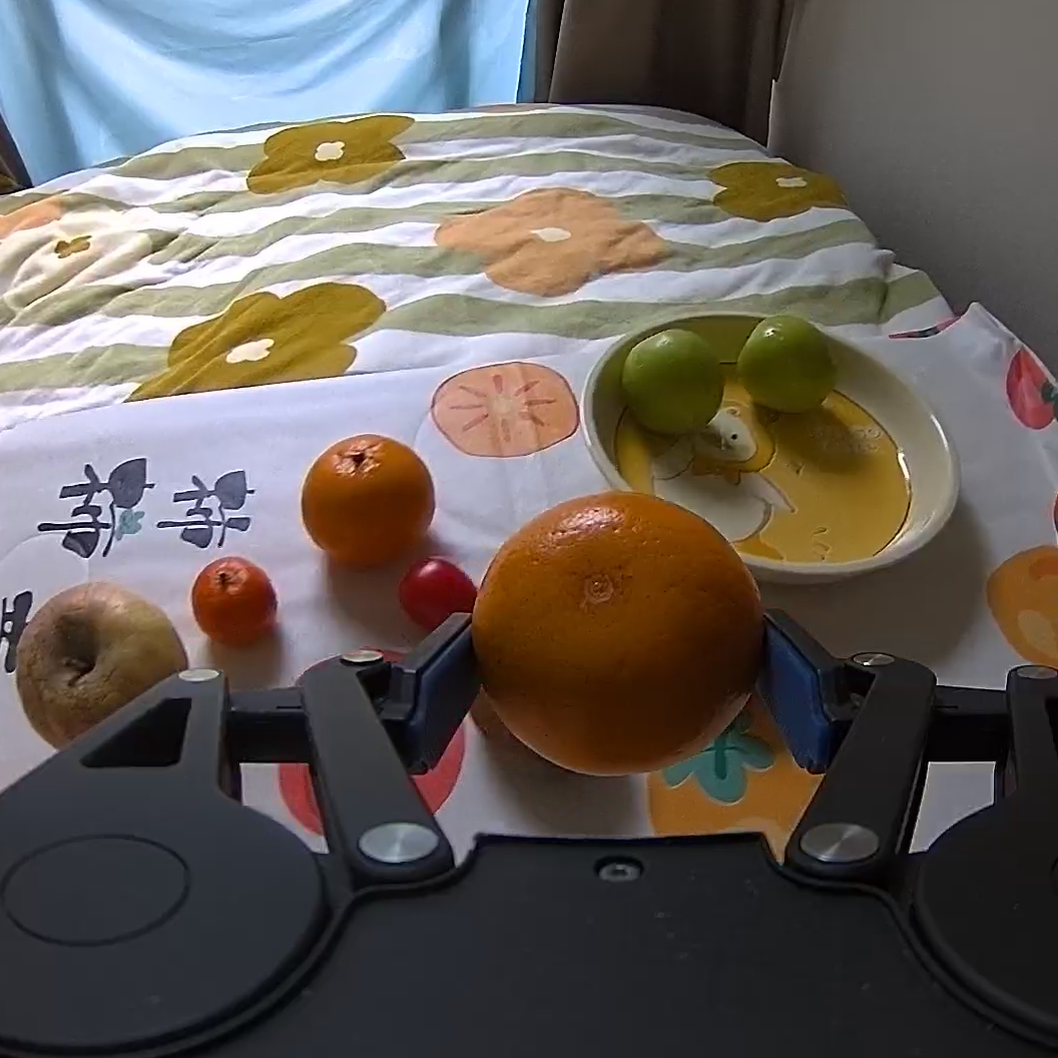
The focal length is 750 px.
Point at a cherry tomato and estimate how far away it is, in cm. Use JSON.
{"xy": [435, 591], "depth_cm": 29.7}
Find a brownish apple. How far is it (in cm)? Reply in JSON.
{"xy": [97, 661], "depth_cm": 21.4}
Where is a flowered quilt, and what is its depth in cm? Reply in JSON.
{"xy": [333, 235], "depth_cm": 90.6}
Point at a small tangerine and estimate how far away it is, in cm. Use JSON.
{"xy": [234, 601], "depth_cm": 27.6}
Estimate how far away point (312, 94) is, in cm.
138.0
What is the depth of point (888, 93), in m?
1.131
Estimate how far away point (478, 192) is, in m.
1.019
